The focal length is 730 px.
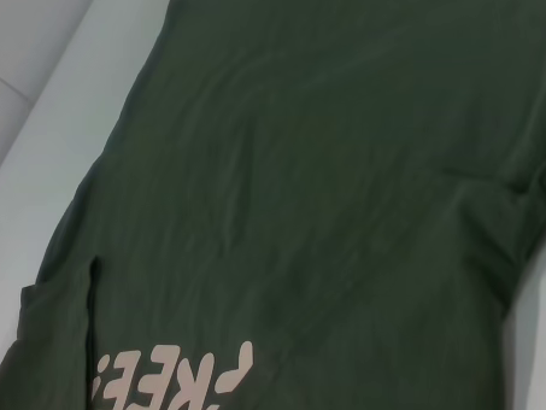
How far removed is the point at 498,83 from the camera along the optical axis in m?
0.399

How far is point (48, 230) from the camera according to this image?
76.6cm

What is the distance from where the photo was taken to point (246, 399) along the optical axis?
397 mm

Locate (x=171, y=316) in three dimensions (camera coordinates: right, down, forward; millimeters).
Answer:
(-68, 75, 494)

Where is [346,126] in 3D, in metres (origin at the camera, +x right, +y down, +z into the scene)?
(0.048, -0.052, 0.479)

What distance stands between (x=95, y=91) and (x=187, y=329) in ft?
1.759

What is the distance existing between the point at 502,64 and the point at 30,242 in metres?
0.553

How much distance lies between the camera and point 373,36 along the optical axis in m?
0.520

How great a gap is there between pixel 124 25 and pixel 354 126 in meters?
0.622

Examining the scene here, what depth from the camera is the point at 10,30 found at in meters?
1.110

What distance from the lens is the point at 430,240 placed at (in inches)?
14.34

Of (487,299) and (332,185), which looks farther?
(332,185)

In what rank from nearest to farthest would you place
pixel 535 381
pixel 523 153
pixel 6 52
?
pixel 535 381 → pixel 523 153 → pixel 6 52

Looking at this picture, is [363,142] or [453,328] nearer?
[453,328]

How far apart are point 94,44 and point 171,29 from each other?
0.267m

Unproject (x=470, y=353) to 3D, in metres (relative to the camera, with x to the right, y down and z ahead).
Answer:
(0.082, 0.062, 0.308)

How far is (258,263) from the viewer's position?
459 mm

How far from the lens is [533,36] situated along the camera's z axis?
400 millimetres

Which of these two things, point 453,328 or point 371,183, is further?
point 371,183

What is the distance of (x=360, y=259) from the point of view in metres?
0.394

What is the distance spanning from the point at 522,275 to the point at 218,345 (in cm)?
19.3

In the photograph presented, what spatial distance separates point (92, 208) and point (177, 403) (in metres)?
0.308

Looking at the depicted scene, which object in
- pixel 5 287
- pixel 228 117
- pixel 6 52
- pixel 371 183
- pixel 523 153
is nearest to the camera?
pixel 523 153
